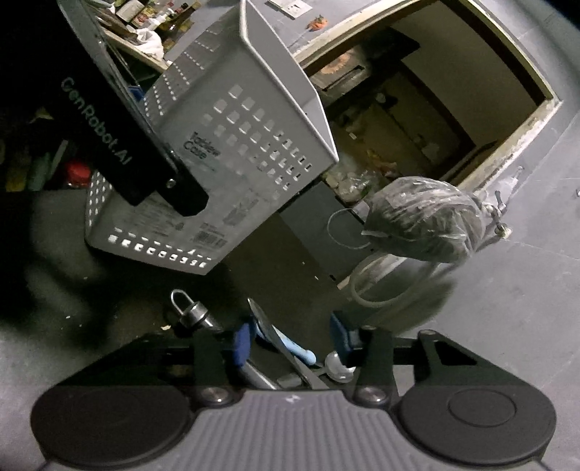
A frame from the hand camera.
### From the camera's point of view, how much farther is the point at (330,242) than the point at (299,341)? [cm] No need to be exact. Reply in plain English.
The point at (330,242) is farther by 92 cm.

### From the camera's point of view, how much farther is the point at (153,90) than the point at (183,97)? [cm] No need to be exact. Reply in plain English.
The point at (153,90) is farther by 3 cm.

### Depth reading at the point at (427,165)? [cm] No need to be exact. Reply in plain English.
Approximately 186 cm.

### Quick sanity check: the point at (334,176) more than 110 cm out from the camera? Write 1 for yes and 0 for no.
1

